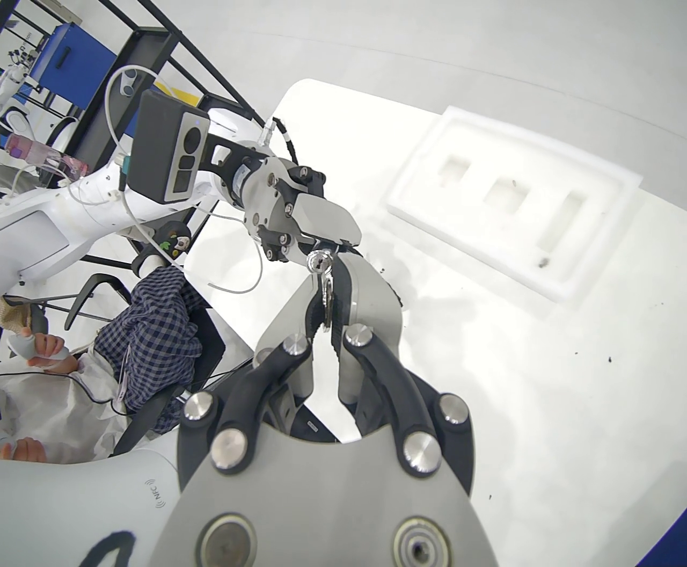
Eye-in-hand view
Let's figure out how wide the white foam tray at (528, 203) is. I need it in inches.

8.5 in.

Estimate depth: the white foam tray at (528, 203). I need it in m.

0.374 m.

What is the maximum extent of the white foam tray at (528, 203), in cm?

32.1 cm.

